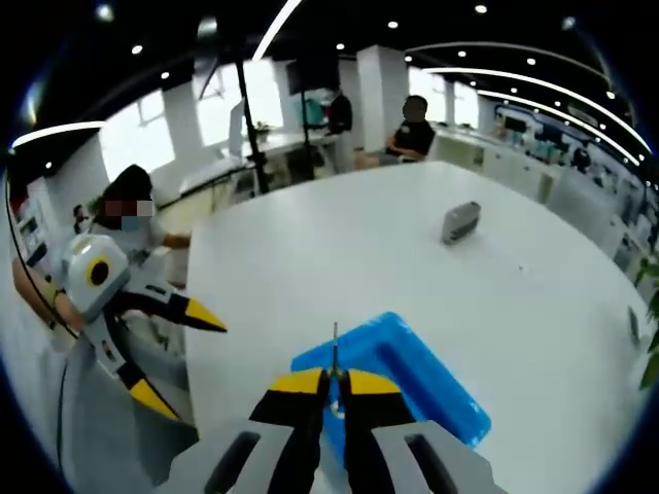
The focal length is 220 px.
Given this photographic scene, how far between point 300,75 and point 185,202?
3106 mm

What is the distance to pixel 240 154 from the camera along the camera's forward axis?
66.9 cm

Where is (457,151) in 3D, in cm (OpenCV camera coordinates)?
(168.7, -149.2, 233.3)

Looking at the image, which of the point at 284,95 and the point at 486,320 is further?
the point at 284,95

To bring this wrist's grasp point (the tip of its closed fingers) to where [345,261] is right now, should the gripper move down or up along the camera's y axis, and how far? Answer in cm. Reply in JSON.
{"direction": "up", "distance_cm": 6.2}

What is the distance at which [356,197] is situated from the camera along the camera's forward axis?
59.9 cm

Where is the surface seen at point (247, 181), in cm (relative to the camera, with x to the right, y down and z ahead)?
(-88.0, -83.7, 204.8)

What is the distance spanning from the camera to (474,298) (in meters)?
0.287

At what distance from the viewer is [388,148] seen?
71.40 inches

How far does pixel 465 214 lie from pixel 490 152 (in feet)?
7.442

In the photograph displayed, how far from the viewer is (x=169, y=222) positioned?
102.31 inches

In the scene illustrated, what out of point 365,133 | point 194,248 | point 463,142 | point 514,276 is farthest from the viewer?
point 365,133

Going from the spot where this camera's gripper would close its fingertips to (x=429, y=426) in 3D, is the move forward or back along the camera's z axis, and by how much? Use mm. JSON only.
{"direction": "back", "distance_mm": 77}

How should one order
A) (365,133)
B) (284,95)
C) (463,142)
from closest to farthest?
1. (463,142)
2. (284,95)
3. (365,133)

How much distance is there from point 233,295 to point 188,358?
5.14 inches

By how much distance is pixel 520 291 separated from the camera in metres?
0.279

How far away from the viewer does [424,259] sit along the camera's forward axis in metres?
0.368

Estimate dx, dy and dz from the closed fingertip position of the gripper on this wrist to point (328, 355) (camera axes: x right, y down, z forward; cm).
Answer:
(-0.8, 3.2, 8.1)

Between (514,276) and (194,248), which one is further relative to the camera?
(194,248)

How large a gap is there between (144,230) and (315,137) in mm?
1794

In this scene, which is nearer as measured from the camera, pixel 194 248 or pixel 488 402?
pixel 488 402

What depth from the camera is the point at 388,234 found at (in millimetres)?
441

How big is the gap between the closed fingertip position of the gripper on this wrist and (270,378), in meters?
0.147

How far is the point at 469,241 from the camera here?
402mm

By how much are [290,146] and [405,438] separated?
2.149 metres

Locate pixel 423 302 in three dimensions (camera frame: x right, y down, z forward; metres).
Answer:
(0.133, 0.058, 0.297)

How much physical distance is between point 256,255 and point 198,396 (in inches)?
11.27
